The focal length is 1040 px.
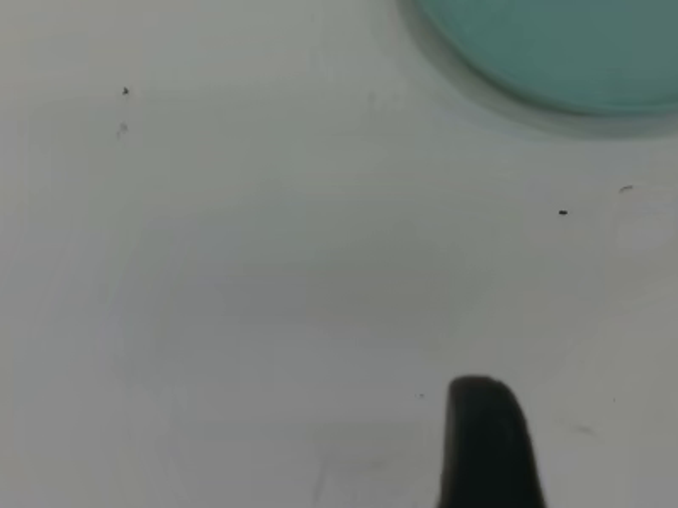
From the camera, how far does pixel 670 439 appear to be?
0.427m

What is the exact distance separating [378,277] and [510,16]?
0.152 metres

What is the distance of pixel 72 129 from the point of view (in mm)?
482

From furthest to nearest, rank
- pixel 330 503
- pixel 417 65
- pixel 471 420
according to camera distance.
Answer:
pixel 417 65 > pixel 330 503 > pixel 471 420

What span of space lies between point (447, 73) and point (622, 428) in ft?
0.595

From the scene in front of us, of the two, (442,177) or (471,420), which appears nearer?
(471,420)

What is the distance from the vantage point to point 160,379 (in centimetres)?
43.6

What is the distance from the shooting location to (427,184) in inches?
18.56

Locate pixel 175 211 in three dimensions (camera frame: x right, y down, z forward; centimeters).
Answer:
(-7.3, -1.9, 46.6)

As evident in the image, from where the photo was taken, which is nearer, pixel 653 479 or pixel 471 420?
pixel 471 420

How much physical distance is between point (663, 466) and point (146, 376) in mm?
212

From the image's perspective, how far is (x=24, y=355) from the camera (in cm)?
44.0

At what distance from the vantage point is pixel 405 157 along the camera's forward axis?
1.565 feet

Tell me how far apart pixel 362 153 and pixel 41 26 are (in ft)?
0.563

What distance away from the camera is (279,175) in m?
0.473

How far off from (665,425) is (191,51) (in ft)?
0.894

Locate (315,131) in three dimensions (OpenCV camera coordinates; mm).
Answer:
(-11, -57, 482)

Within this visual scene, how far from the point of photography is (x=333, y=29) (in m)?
0.505

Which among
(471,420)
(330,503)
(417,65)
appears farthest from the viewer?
(417,65)

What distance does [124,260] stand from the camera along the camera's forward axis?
0.457 metres

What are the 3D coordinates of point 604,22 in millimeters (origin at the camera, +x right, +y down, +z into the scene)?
(128, -112, 503)

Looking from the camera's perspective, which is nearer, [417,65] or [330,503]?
[330,503]

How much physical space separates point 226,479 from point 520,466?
1.071 ft
